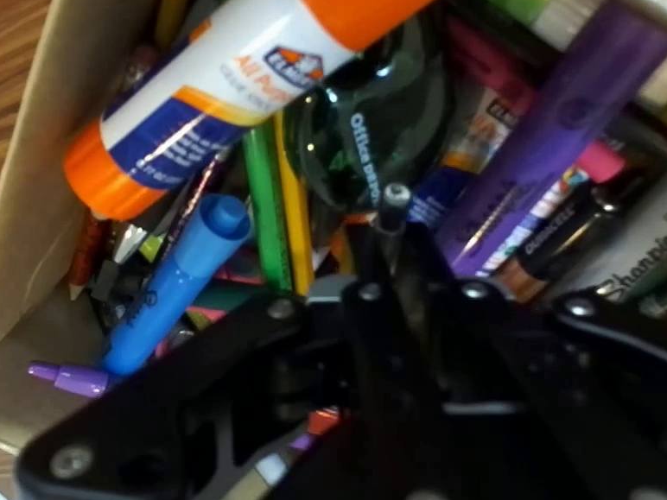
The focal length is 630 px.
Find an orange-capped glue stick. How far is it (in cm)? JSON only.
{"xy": [259, 54], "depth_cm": 13.1}
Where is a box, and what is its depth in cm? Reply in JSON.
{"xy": [40, 114], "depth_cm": 14.2}
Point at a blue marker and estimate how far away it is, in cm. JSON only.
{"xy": [177, 282], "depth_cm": 20.4}
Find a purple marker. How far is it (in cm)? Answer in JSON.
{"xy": [556, 133], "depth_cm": 15.4}
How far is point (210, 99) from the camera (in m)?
0.137
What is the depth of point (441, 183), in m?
0.189
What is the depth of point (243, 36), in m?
0.131
